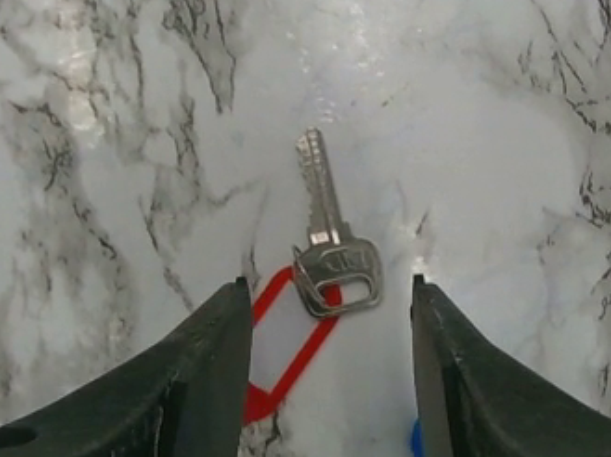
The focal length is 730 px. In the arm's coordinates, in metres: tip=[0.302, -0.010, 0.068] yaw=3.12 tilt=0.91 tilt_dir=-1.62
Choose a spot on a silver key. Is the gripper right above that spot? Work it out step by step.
Silver key: pixel (337, 257)
Where the gripper would land: (329, 284)
Gap right in the picture ~ 0.003 m
Gap up in the picture ~ 0.008 m
Picture right, in the arm's axes = (cos(yaw), sin(yaw)) = (cos(3.12), sin(3.12)) = (-1.000, 0.022)
Picture up, in the arm's axes = (-sin(yaw), cos(yaw)) = (-0.022, -1.000)
Move = gap right * picture right + gap up * picture up = 0.003 * (-1.000, 0.022) + 0.008 * (-0.022, -1.000) = (-0.003, -0.008) m
Goal = tip + move = (0.302, -0.010) + (-0.003, -0.008) = (0.299, -0.018) m
Length of the move = sqrt((-0.003)**2 + (-0.008)**2) = 0.009 m
Lined up (within 0.02 m)? 0.009 < 0.02, so yes
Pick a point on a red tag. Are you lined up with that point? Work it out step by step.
Red tag: pixel (262, 402)
Where the gripper would land: (329, 284)
Gap right in the picture ~ -0.018 m
Gap up in the picture ~ -0.032 m
Picture right, in the arm's axes = (cos(yaw), sin(yaw)) = (cos(3.12), sin(3.12)) = (-1.000, 0.022)
Picture up, in the arm's axes = (-sin(yaw), cos(yaw)) = (-0.022, -1.000)
Move = gap right * picture right + gap up * picture up = -0.018 * (-1.000, 0.022) + (-0.032) * (-0.022, -1.000) = (0.019, 0.032) m
Goal = tip + move = (0.302, -0.010) + (0.019, 0.032) = (0.321, 0.022) m
Length of the move = sqrt(0.019**2 + 0.032**2) = 0.037 m
Lined up (within 0.02 m)? 0.037 >= 0.02, so no
